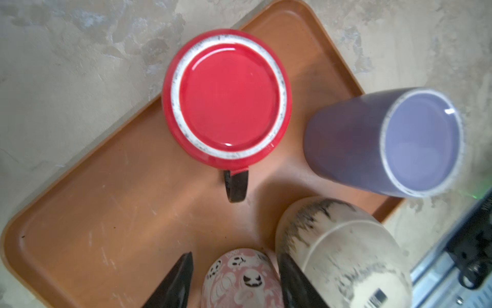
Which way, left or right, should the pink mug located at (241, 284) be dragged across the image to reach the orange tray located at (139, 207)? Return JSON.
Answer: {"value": "left"}
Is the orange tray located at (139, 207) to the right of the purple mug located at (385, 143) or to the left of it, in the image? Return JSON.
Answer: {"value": "left"}
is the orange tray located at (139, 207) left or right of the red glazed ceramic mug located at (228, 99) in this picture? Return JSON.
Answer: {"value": "left"}
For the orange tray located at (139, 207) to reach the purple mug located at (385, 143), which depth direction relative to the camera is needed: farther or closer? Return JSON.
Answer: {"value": "closer"}
